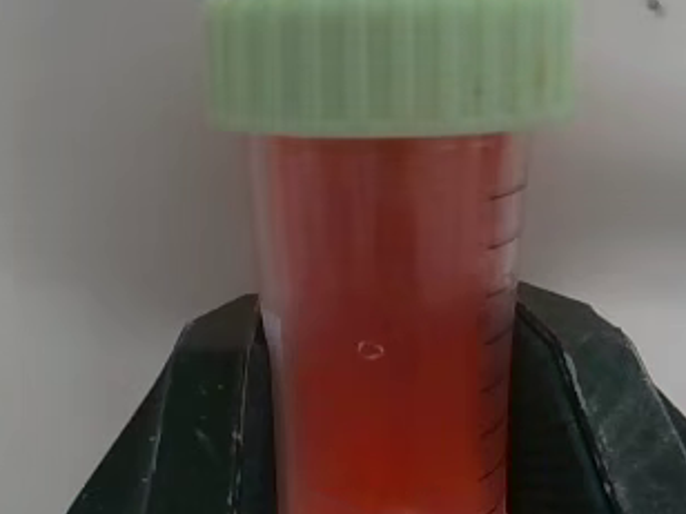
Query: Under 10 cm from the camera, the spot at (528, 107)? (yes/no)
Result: yes
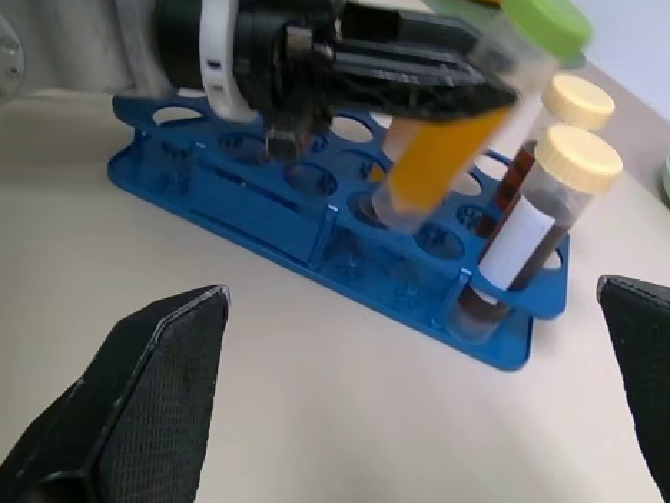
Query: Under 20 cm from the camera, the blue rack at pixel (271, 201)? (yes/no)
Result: no
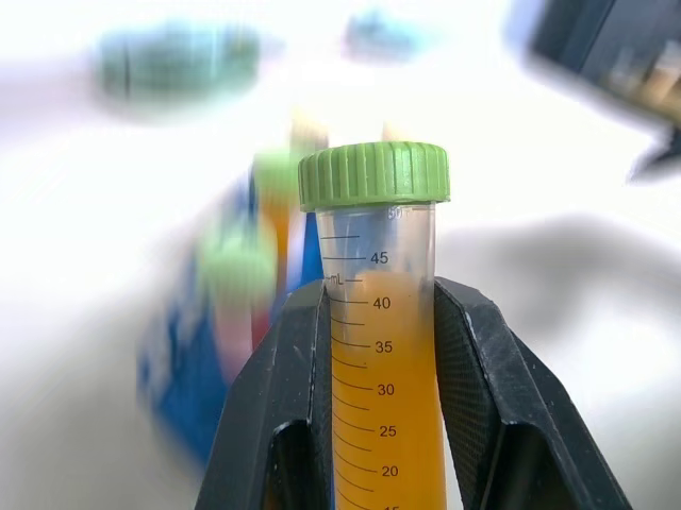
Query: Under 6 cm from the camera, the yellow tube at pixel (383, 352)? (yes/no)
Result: no
